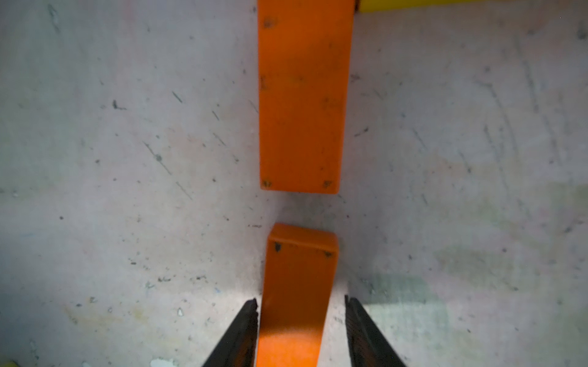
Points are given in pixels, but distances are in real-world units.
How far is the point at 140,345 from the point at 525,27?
232 millimetres

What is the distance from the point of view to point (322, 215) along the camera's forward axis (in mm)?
94

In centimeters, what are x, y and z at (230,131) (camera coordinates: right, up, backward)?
(-2.9, 2.4, -9.0)

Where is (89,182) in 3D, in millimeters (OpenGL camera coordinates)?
(-105, 4, -105)

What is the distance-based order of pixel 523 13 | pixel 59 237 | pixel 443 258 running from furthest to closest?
pixel 59 237
pixel 443 258
pixel 523 13

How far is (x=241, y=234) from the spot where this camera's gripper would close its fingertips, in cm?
4.2

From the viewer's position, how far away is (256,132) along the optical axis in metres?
0.089

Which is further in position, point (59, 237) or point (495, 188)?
point (59, 237)

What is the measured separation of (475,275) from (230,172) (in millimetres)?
118

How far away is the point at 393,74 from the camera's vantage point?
77 millimetres

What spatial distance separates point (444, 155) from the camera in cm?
8.2

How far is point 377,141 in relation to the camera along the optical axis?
83 millimetres

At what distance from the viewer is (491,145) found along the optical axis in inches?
3.11

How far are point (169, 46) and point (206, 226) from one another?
0.245ft

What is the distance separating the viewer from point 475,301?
0.313 feet

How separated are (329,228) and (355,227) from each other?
11 mm

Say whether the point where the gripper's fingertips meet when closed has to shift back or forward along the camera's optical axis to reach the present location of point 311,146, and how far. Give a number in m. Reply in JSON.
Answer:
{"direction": "back", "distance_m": 0.025}

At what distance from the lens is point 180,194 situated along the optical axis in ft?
0.329

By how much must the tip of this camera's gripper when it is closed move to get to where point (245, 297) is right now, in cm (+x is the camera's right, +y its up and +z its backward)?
(-2.8, -0.3, -1.5)

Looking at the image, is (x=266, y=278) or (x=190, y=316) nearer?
(x=266, y=278)

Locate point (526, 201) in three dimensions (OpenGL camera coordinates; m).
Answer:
(0.092, -0.004, -0.082)

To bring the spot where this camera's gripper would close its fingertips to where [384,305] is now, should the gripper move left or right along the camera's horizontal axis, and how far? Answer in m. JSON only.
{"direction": "right", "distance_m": 0.042}

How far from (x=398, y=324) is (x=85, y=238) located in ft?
0.562

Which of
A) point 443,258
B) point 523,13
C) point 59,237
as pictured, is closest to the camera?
point 523,13

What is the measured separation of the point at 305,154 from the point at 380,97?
0.037 meters

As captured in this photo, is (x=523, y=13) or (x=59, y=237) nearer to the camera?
(x=523, y=13)

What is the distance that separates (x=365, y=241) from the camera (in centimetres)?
9.4
